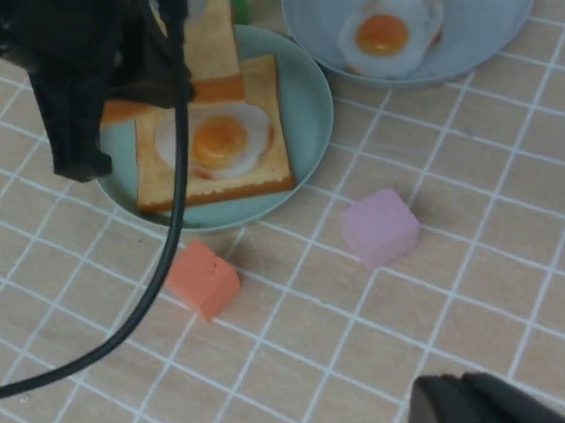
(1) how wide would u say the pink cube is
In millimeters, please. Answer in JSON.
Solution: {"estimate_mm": 44}
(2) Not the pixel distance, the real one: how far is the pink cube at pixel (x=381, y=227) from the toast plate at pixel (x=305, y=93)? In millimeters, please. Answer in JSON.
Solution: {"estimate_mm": 141}
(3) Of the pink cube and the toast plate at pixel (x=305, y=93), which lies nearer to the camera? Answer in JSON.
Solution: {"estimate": "pink cube"}
